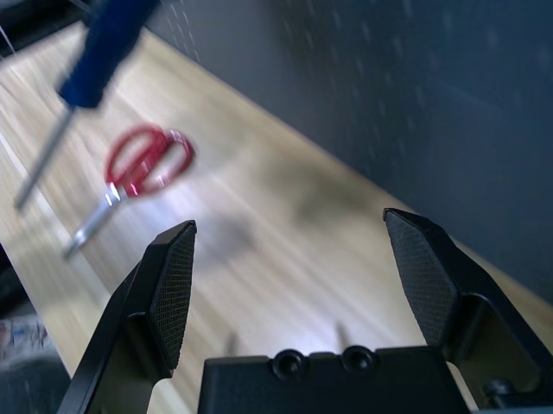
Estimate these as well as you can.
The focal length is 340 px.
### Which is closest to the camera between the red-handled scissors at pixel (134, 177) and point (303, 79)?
Point (303, 79) is closer.

